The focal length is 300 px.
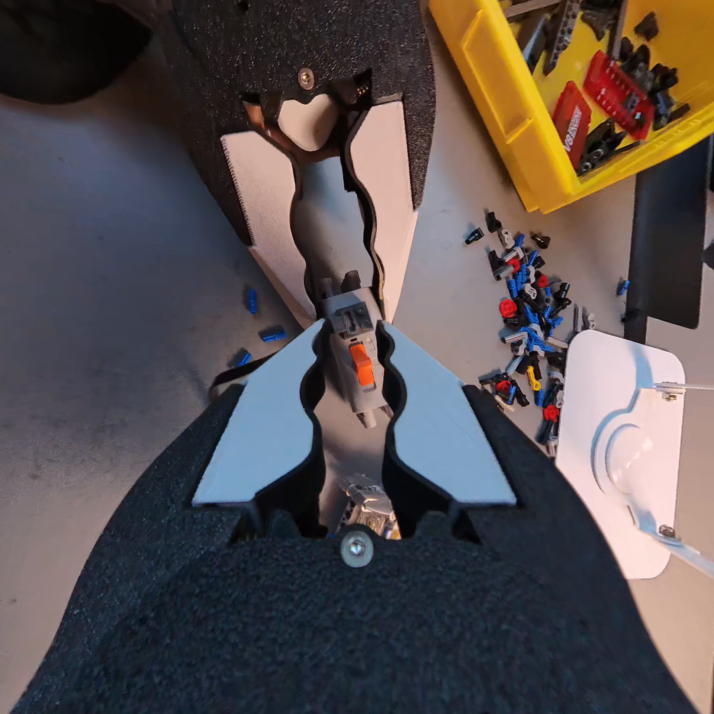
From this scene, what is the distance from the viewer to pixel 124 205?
0.590 feet

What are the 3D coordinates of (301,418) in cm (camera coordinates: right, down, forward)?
(-1.5, 1.7, 8.3)

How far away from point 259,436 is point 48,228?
0.20m

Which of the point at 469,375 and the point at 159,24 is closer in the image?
the point at 159,24

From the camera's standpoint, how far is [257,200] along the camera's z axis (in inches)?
4.95

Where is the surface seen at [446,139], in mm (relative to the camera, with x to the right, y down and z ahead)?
(73, -180, 247)

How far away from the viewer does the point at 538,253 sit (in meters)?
0.27

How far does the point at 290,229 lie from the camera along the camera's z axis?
13.5cm

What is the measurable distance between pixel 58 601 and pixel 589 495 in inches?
15.53

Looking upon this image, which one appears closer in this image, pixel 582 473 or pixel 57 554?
pixel 57 554

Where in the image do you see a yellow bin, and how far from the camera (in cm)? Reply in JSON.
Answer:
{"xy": [502, 96], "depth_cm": 21.7}

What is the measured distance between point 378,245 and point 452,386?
0.268ft

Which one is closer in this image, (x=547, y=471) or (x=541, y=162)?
(x=547, y=471)

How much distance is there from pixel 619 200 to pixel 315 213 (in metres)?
0.32

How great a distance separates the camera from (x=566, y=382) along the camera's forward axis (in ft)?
0.89

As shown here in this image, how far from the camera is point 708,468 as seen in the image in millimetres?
333

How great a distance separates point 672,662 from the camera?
12.13 inches

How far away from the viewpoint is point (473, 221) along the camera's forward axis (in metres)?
0.25

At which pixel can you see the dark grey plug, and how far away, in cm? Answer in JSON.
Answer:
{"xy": [351, 318], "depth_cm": 15.5}

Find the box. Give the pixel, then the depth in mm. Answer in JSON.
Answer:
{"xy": [359, 370], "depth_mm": 152}
